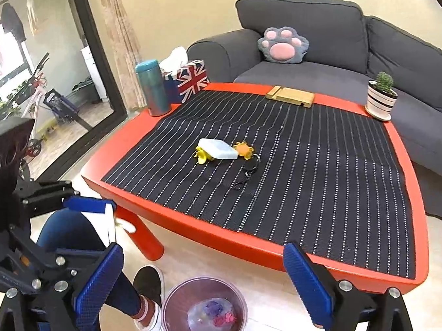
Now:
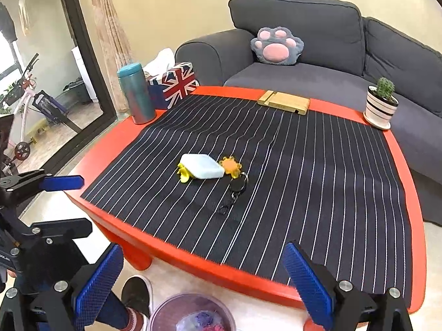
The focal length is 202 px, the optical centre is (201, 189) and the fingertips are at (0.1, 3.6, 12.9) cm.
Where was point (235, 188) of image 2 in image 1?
[249, 168]
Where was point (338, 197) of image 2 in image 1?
[342, 178]
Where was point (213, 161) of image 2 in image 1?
[227, 145]
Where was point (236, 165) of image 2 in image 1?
[248, 149]
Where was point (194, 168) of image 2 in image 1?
[212, 150]
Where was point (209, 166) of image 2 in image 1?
[225, 149]
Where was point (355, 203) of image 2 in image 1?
[358, 184]
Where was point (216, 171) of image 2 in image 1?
[231, 153]
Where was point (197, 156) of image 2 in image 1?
[213, 140]
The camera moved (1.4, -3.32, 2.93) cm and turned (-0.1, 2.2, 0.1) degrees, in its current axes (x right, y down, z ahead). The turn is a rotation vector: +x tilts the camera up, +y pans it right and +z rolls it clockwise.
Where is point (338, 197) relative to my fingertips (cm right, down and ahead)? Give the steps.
In image 1: (342, 178)
Lens distortion: too large to triangulate
Depth by eye: about 25.5 cm
Right of the camera: about 20.9 cm
Down from the camera: about 1.3 cm
From the fingertips = (right, down, depth) - fingertips = (20.9, 1.3, 25.5) - (0.1, 3.6, 12.9) = (20.8, -2.3, 12.6) cm
Would closing now pinch that exact spot? no
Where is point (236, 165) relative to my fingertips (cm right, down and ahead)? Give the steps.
In image 1: (248, 149)
Lens distortion: too large to triangulate
Depth by eye: about 31.6 cm
Right of the camera = (x - centre x) * depth / focal length = (236 - 201) * 31.6 / 202 = 5.5 cm
Down from the camera = (y - centre y) * depth / focal length = (165 - 189) * 31.6 / 202 = -3.8 cm
From the fingertips = (right, down, depth) - fingertips = (5.5, -3.8, 31.6) - (0.1, 3.6, 12.9) = (5.4, -7.4, 18.7) cm
Would closing now pinch that exact spot? no
